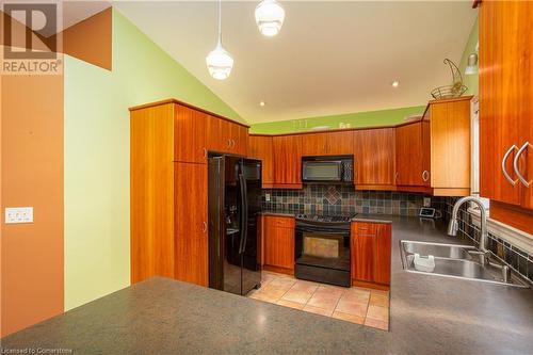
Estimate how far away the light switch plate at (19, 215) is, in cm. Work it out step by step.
Endpoints: (4, 215), (33, 214)
True size ≈ 22.7 cm
Apparent size = sqrt((33 - 4)^2 + (215 - 214)^2) = 29 px
Focal length ≈ 240 px
Distance = focal length * true size / apparent size = 240 * 22.7 / 29 = 187.9 cm
